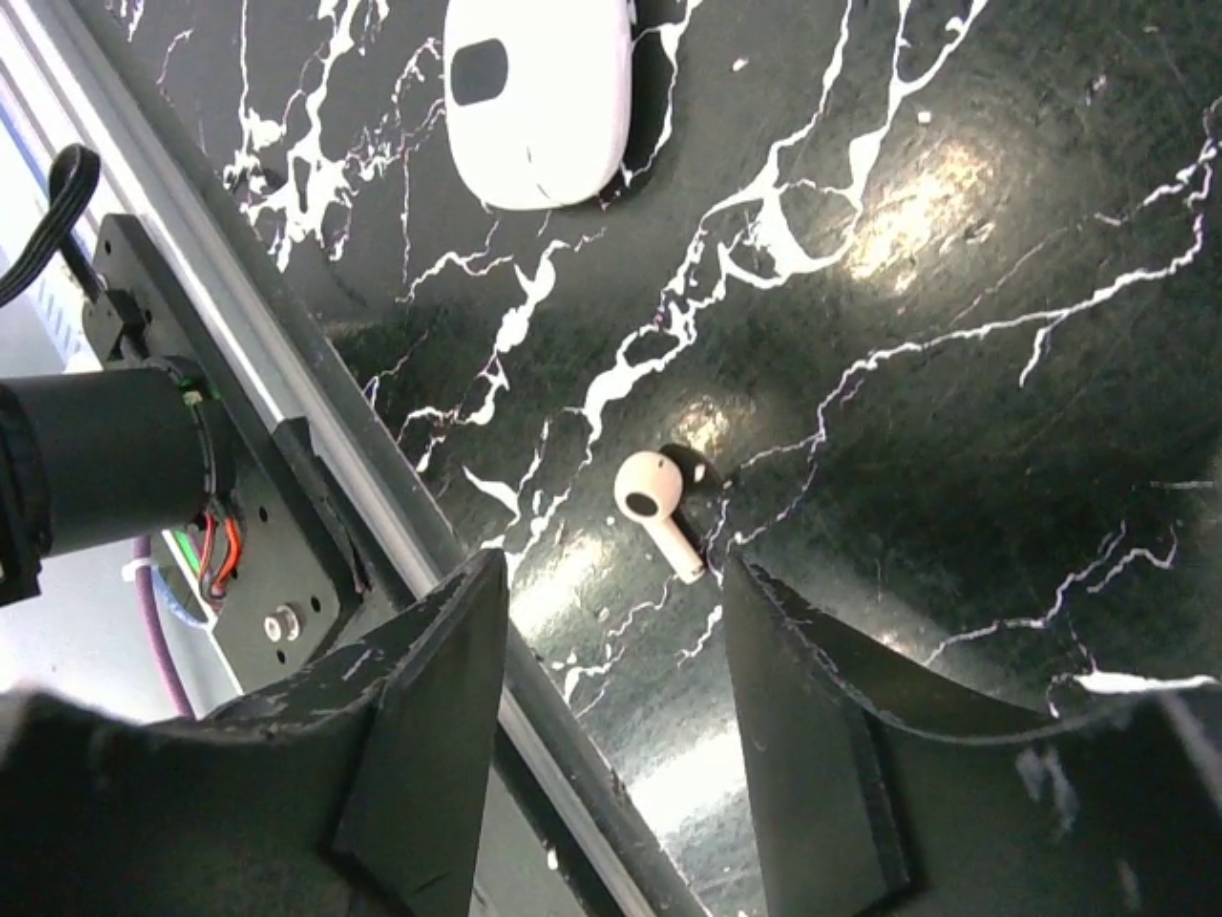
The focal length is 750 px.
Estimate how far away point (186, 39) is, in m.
0.26
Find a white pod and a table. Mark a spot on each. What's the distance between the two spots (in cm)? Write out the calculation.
White pod: at (652, 486), depth ≈ 16.6 cm
Table: at (955, 381), depth ≈ 13.7 cm
Offset in the image plane ≈ 5.8 cm
Depth offset = 16.6 - 13.7 = 2.9 cm
Distance = √(offset in the image plane² + depth offset²) = √(5.8² + 2.9²) = 6.5 cm
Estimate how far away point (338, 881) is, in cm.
6.6
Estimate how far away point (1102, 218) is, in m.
0.12
